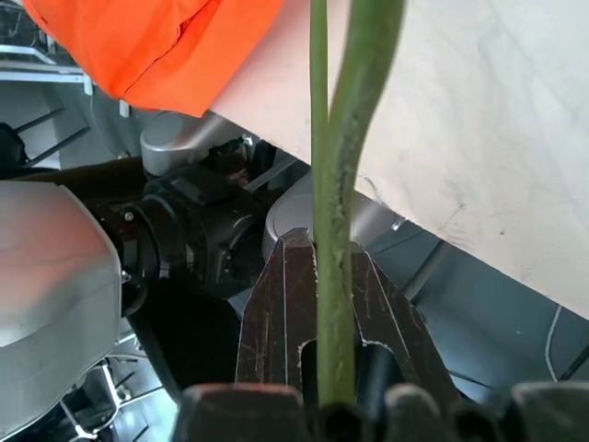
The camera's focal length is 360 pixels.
Between the point at <141, 295> and the point at <283, 73>, which is further from where the shot was taken? Return JSON. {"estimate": "point at <141, 295>"}
Depth estimate for the point at <188, 150>, please. (Unit: millimeters) Roughly is fine. Return JSON. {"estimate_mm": 408}
Need depth of the point at <180, 271> from the camera. (Unit: millimeters) Roughly is fine. Return JSON. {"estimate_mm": 299}
depth from camera for the point at <196, 206>
(Unit: millimeters) Roughly is fine. Return JSON. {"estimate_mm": 316}
Could you estimate how far the point at <171, 271> is from the camera? (Unit: millimeters) Roughly is fine. Return JSON. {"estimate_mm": 293}
